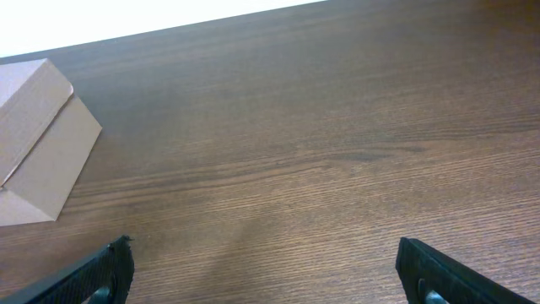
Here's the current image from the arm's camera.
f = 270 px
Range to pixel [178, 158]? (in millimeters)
306 mm.

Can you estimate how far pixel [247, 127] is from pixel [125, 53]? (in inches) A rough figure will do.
13 in.

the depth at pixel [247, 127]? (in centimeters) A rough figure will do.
33 cm.

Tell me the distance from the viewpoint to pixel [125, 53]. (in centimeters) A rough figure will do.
50 cm.

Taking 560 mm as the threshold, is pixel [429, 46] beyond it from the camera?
No.

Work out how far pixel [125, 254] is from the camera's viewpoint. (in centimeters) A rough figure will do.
9 cm.

